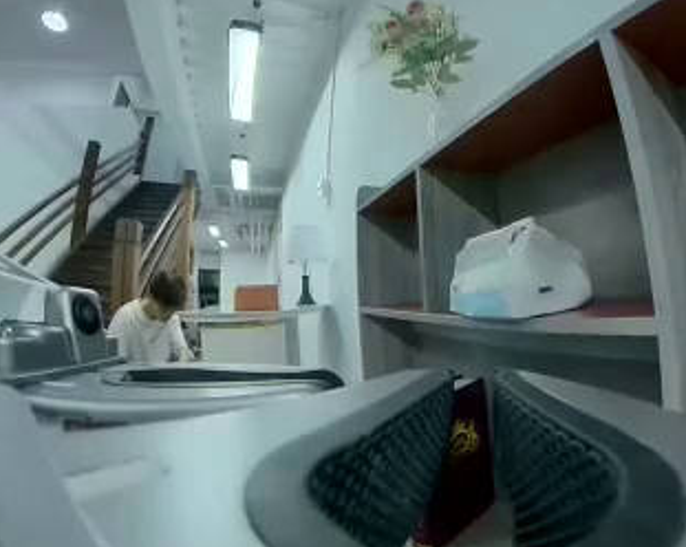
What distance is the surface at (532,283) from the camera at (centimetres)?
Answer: 24.4
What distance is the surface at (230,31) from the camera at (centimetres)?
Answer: 173.5
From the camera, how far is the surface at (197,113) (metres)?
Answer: 3.354
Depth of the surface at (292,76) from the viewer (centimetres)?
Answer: 266.1
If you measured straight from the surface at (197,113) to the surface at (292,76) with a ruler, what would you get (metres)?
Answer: 1.273
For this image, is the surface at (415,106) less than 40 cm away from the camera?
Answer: no
